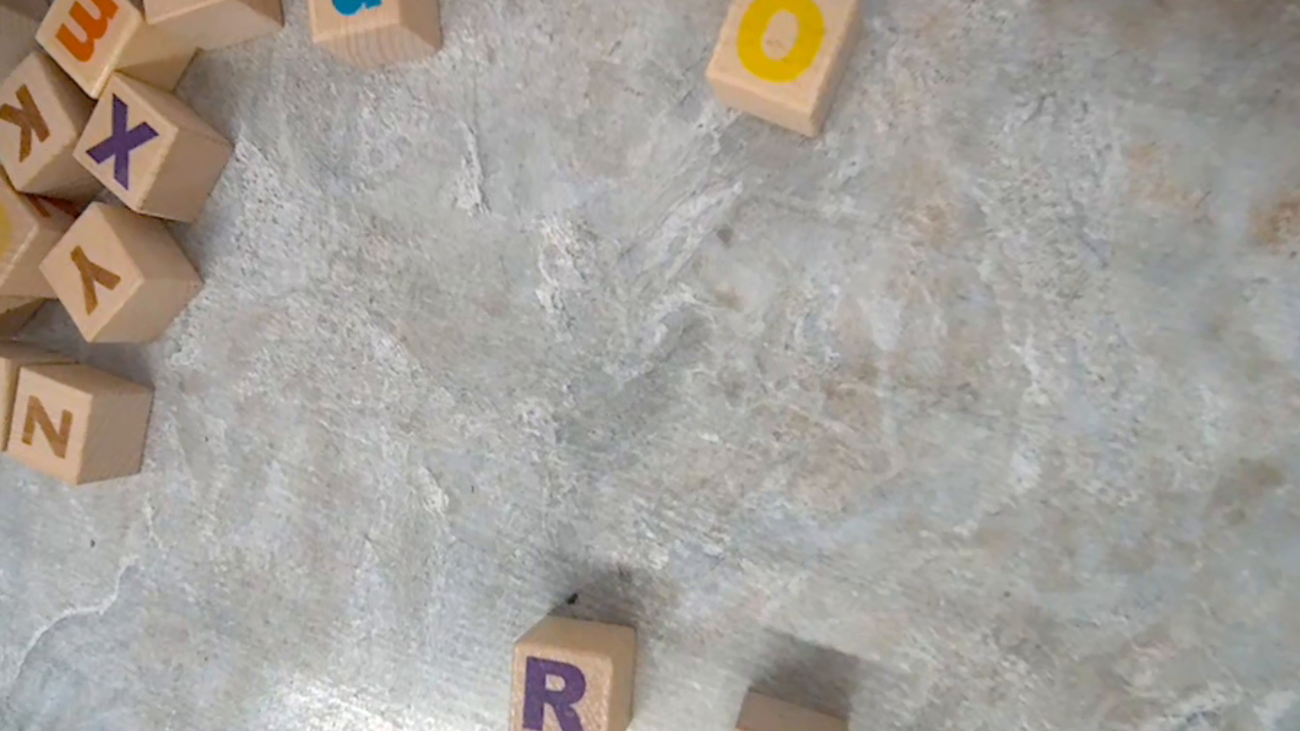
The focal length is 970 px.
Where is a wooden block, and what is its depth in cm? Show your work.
Location: (783, 47)
Edge pixels: (722, 24), (841, 67)
Size in pixels = √((841 − 722)² + (67 − 24)²) = 127 px
Physical size ≈ 3.1 cm
Distance from the camera = focal length × physical size / size in pixels = 970 × 3.1 / 127 = 23.7 cm
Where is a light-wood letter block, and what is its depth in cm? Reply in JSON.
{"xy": [117, 269], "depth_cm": 30.4}
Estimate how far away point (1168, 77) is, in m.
0.244
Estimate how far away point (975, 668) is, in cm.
26.8
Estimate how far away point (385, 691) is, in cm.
32.2
